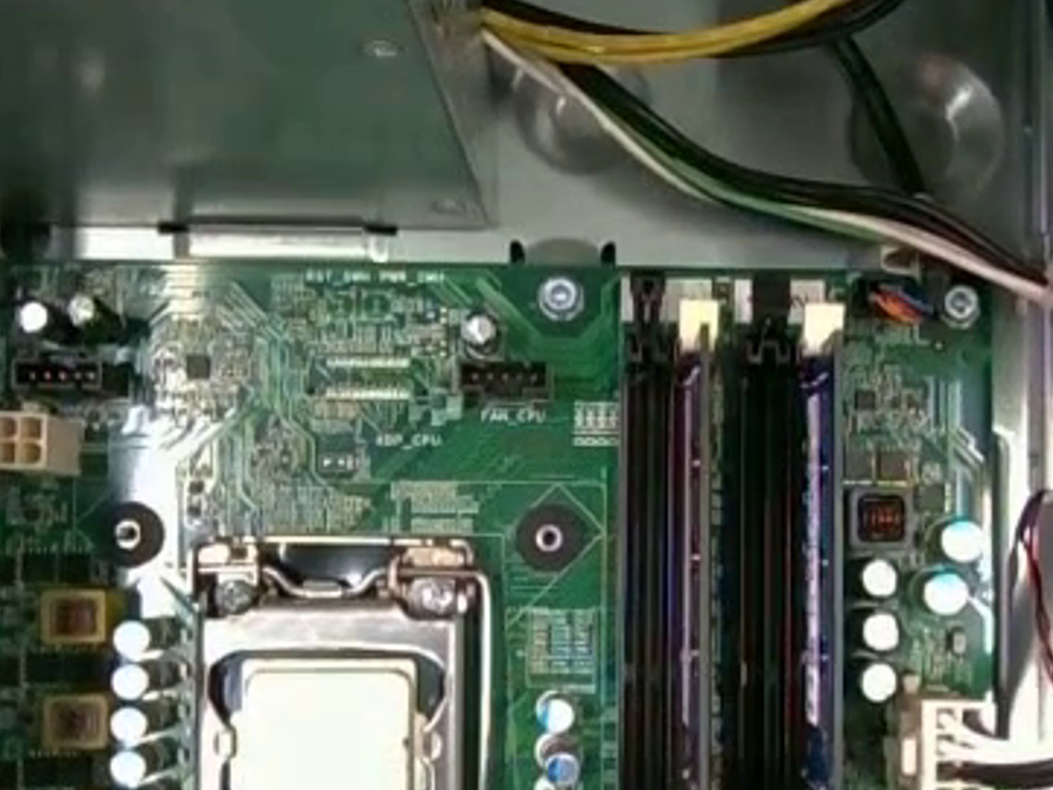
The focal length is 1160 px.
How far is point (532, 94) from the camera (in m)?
0.219
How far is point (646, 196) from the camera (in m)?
0.219
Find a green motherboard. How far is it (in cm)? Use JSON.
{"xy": [380, 412], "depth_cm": 20.8}
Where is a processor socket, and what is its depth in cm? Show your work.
Pixel: (325, 750)
Edges: (234, 755), (415, 755)
Size in pixels = 415 - 234 = 181 px
Actual size ≈ 3.1 cm
Distance = focal length * actual size / size in pixels = 1160 * 3.1 / 181 = 19.9 cm
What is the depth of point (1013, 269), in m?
0.198
